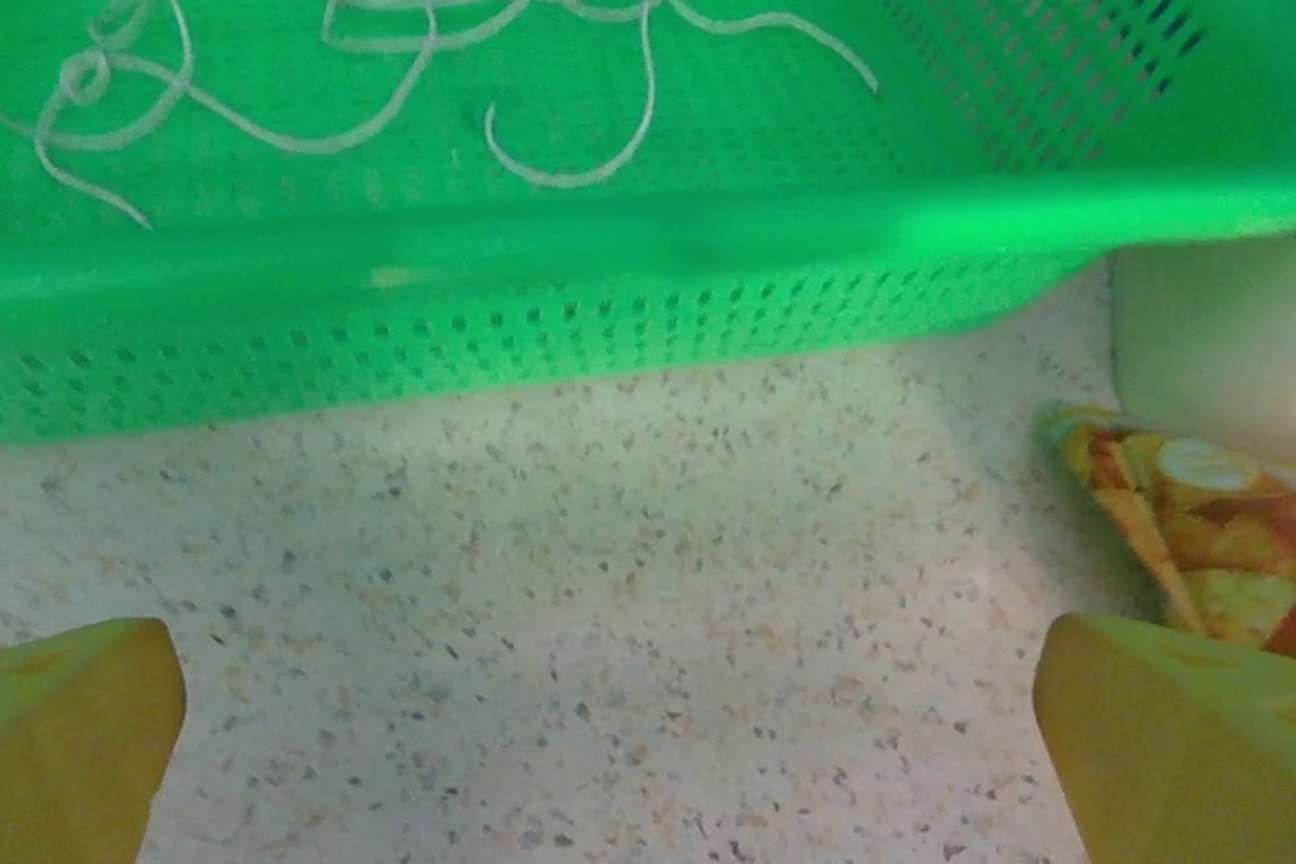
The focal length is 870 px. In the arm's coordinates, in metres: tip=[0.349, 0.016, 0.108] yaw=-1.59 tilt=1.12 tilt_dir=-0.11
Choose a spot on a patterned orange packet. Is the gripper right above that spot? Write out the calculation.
Patterned orange packet: pixel (1184, 514)
Spot straight below the gripper: (516, 816)
Gap right in the picture: about 0.151 m
Gap up in the picture: about 0.061 m
Picture right, in the arm's axes = (cos(yaw), sin(yaw)) = (cos(-1.59), sin(-1.59)) = (-0.019, -1.000)
Picture up, in the arm's axes = (-sin(yaw), cos(yaw)) = (1.000, -0.019)
Move = gap right * picture right + gap up * picture up = 0.151 * (-0.019, -1.000) + 0.061 * (1.000, -0.019) = (0.058, -0.152) m
New position = tip + move = (0.349, 0.016) + (0.058, -0.152) = (0.407, -0.136) m
Length of the move = sqrt(0.058^2 + (-0.152)^2) = 0.163 m
Lined up (within 0.02 m)? 0.163 >= 0.02, so no
